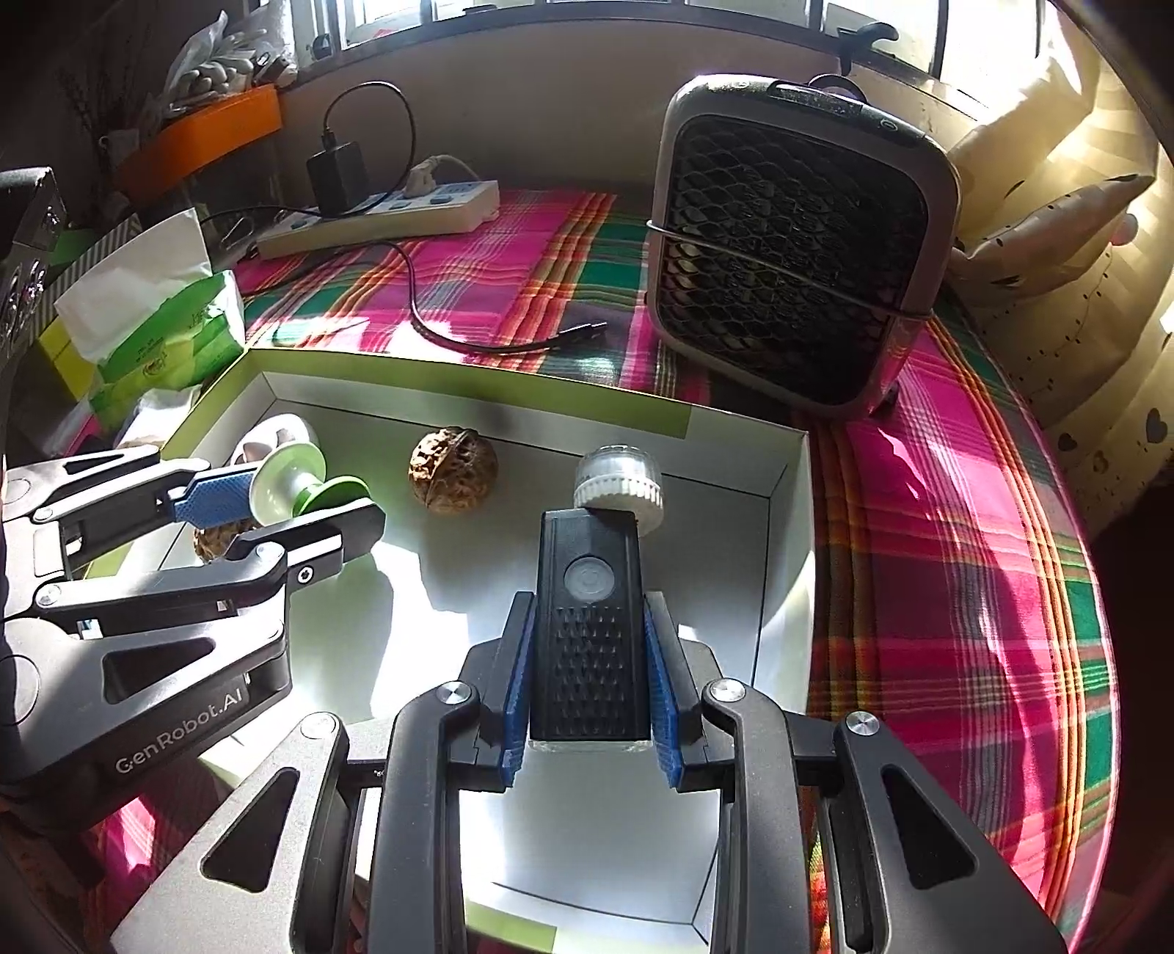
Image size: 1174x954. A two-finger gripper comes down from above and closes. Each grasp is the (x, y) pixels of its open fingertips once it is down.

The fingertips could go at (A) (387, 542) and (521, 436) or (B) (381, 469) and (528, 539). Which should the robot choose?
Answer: B

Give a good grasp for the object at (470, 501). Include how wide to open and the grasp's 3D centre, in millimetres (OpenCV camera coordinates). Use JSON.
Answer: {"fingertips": [[406, 459], [514, 525]], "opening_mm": 52, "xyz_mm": [-43, -1, 149]}

